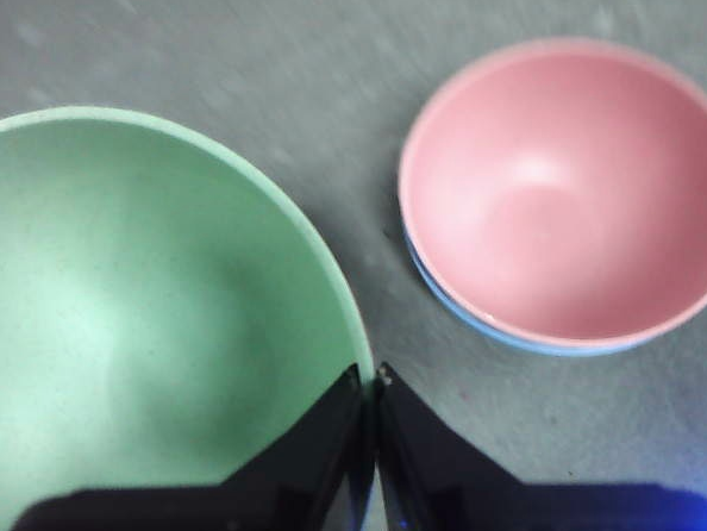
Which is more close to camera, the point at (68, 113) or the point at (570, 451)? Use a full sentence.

Measured from the camera, the closer of the point at (68, 113) and the point at (570, 451) is the point at (68, 113).

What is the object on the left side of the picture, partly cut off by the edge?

It is a large round bowl.

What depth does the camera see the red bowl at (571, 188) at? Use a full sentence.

From the look of it, the red bowl at (571, 188) is 32.4 cm from the camera.

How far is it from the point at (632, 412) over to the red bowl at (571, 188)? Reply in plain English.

Straight-line distance, the point at (632, 412) to the red bowl at (571, 188): 13.2 cm.

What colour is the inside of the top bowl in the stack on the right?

Pink.

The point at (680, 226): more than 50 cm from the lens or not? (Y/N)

N.

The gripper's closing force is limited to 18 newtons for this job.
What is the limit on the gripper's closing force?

The closing force is limited to 18 newtons.

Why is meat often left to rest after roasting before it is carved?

Resting helps the meat keep more of its juices when it is cut.

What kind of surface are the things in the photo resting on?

They are on a plain grey surface.

